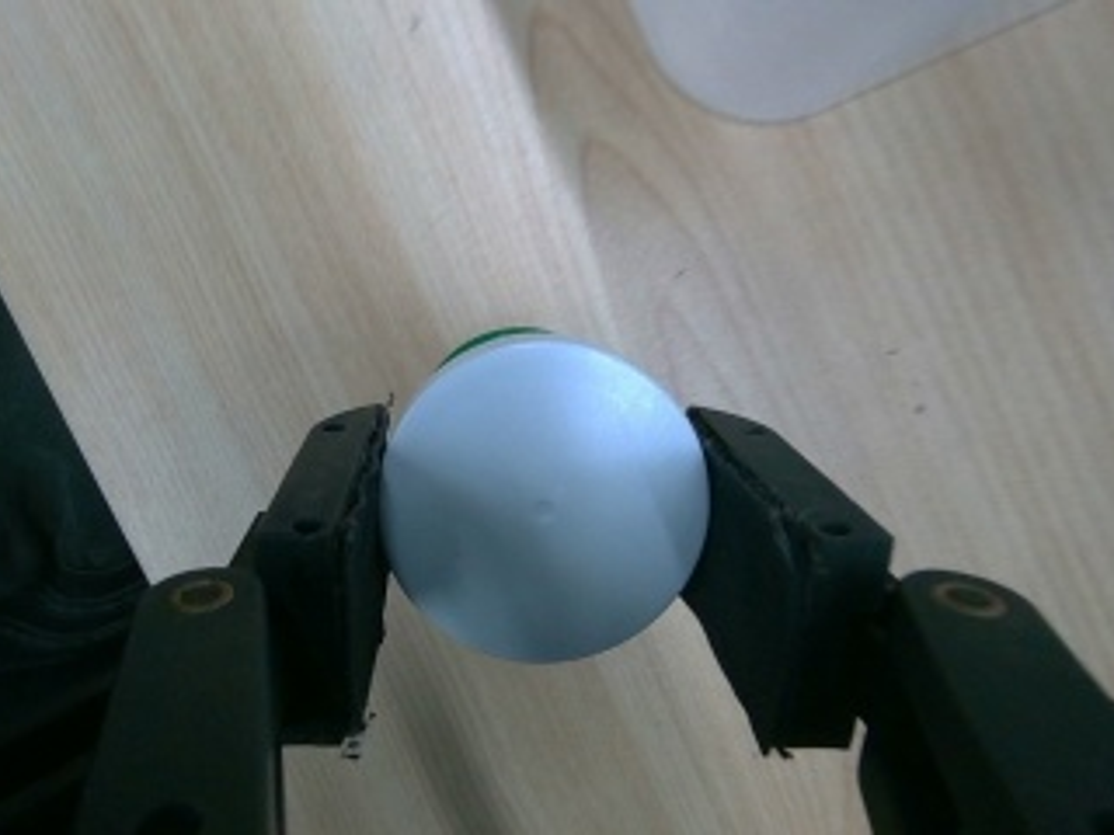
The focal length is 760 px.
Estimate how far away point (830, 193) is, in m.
0.16
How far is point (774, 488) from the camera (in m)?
0.08
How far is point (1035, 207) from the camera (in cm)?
16.2
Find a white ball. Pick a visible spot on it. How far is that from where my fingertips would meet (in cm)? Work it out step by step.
Where the fingertips would meet: pixel (528, 461), depth ≈ 11.2 cm
White ball: pixel (544, 464), depth ≈ 8.6 cm
Forward = object depth - fingertip depth = 8.6 - 11.2 = -2.6 cm
Right of the fingertips ≈ 0.0 cm
Down from the fingertips ≈ -0.1 cm
Total distance = √(forward² + right² + down²) = √((-2.6)² + 0.0² + (-0.1)²) = 2.6 cm
